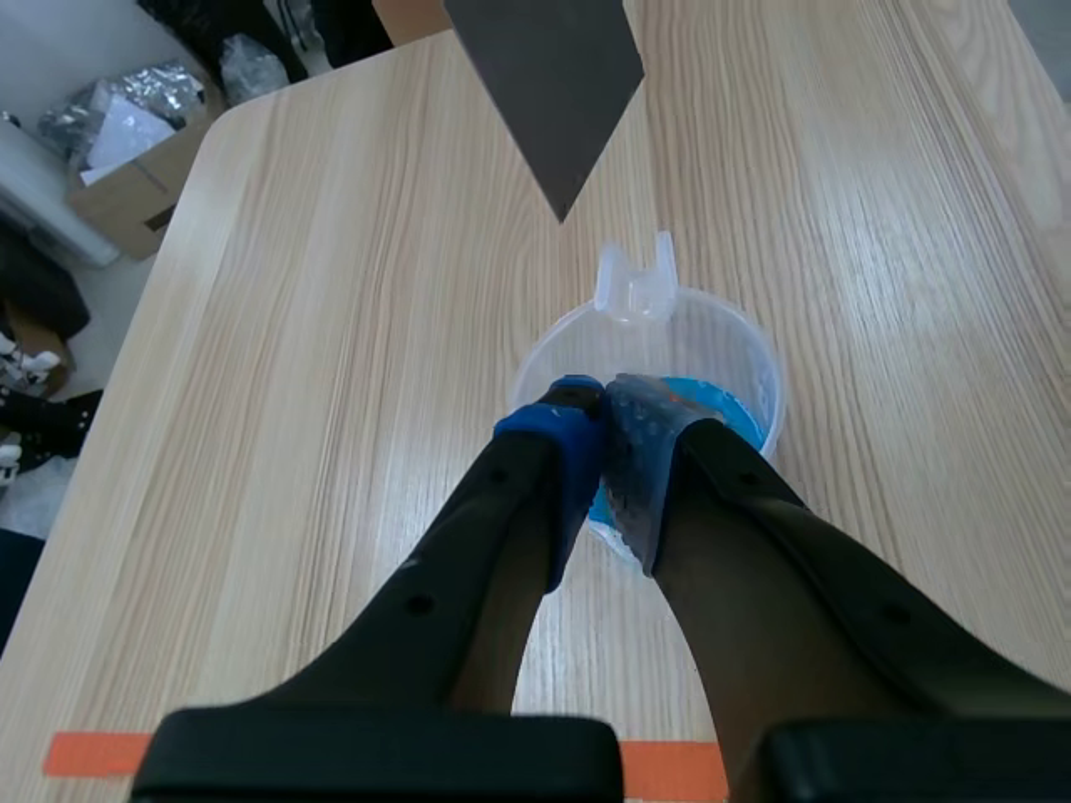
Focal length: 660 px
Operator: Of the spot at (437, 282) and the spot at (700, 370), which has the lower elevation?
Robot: The spot at (437, 282).
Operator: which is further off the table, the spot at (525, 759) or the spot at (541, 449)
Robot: The spot at (525, 759).
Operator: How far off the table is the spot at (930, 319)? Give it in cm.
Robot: About 0.0 cm.
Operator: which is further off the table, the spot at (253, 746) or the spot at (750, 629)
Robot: The spot at (253, 746).
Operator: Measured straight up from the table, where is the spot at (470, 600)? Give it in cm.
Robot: About 21.3 cm.
